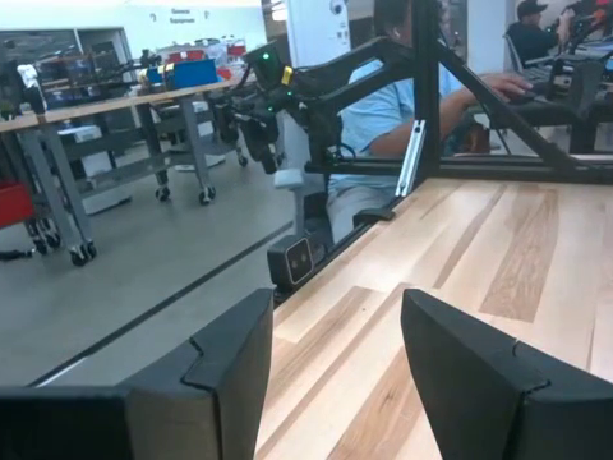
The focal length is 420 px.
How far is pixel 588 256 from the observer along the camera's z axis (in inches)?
17.99

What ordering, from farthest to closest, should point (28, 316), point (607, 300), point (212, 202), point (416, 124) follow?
1. point (212, 202)
2. point (28, 316)
3. point (416, 124)
4. point (607, 300)

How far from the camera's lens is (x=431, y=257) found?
0.504 metres

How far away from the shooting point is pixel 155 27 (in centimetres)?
401.0

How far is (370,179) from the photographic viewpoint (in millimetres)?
877

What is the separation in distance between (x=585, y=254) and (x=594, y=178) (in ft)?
0.857

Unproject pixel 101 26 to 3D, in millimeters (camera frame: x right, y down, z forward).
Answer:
(-1879, -1867, 3745)

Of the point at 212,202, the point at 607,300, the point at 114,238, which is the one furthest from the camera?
the point at 212,202

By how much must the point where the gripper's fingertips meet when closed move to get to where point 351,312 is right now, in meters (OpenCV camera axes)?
(0.037, 0.063, 0.308)

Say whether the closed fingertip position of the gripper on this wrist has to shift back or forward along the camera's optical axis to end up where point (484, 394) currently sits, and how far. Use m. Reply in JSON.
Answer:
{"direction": "back", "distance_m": 0.041}

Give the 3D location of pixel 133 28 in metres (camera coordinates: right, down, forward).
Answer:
(-1.649, -1.917, 3.904)

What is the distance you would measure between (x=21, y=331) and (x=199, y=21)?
3.459 m

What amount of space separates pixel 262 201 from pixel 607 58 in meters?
3.108

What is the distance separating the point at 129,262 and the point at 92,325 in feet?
2.346

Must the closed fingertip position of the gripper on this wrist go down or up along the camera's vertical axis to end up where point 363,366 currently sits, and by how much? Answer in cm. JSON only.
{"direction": "down", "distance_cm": 9.4}

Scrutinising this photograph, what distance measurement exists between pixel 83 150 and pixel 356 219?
3116 millimetres

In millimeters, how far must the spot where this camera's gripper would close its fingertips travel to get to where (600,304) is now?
376

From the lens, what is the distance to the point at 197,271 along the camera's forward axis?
7.946 feet

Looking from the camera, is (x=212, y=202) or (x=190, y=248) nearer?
(x=190, y=248)

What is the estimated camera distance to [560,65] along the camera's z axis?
51.7cm

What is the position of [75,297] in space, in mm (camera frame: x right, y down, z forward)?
(-1306, 379, 2306)

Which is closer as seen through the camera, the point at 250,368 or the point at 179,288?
the point at 250,368

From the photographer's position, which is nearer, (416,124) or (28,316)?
(416,124)

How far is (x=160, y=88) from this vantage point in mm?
3233

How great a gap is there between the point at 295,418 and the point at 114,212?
12.842 feet

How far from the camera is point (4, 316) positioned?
2211mm

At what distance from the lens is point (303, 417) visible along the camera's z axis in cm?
30.3
